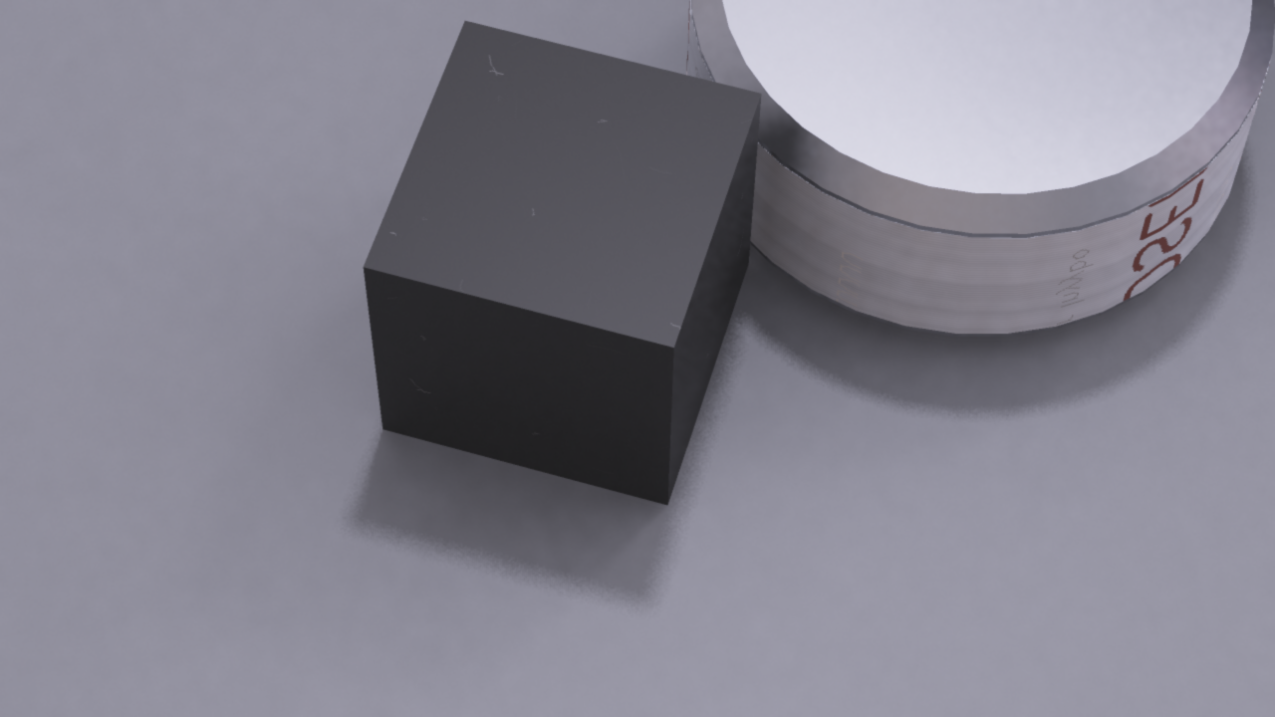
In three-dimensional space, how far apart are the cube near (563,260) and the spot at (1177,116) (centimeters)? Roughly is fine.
9 centimetres.
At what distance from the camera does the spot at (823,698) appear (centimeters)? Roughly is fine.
42 centimetres.
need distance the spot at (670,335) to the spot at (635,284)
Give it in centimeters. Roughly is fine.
1 centimetre.
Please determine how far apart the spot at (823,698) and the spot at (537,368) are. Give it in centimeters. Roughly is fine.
6 centimetres.
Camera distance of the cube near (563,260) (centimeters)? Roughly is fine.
41 centimetres.
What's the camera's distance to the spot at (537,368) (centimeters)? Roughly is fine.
42 centimetres.
